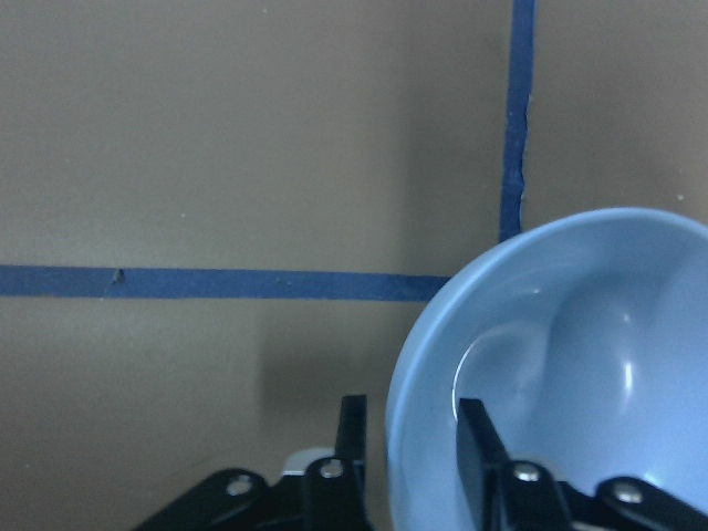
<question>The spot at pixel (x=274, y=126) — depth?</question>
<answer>18.4 cm</answer>
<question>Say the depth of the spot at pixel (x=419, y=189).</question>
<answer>19.6 cm</answer>
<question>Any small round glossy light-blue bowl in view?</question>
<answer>Yep</answer>
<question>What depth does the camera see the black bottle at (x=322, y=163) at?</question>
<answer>Not in view</answer>
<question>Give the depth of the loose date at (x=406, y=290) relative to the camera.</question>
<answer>Not visible</answer>
